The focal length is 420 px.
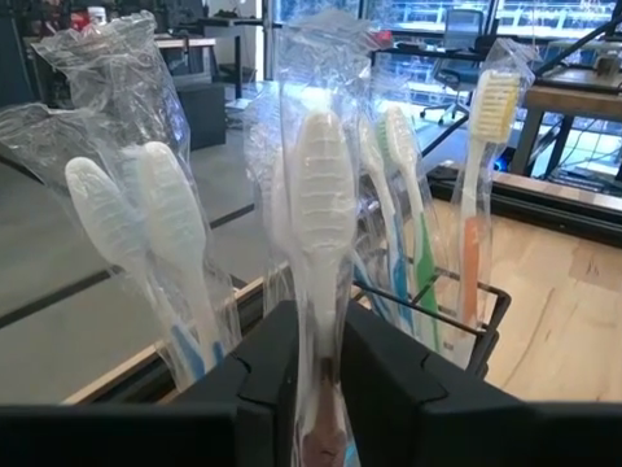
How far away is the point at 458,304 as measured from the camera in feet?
0.699

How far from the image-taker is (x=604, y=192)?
7.743 feet

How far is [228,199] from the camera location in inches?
108.53

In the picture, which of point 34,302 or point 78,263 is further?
point 78,263

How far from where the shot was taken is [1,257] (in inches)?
76.27

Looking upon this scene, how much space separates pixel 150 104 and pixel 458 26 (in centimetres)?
483.5

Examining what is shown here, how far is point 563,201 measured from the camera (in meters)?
0.567

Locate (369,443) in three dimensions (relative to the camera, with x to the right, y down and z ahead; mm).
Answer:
(11, 40, 80)

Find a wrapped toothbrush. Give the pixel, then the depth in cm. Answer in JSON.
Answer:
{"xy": [320, 208], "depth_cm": 9.9}

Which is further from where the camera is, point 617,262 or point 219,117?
point 219,117

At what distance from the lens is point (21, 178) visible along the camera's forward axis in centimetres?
284.6

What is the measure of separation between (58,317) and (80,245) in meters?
0.604

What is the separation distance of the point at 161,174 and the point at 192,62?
13.518 ft

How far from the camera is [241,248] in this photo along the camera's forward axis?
219.3 centimetres

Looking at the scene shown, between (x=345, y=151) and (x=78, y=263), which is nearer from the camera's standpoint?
(x=345, y=151)

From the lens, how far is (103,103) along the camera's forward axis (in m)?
0.096

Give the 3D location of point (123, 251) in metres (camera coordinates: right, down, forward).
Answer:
(-0.049, 0.005, 0.107)

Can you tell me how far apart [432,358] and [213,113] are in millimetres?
3827
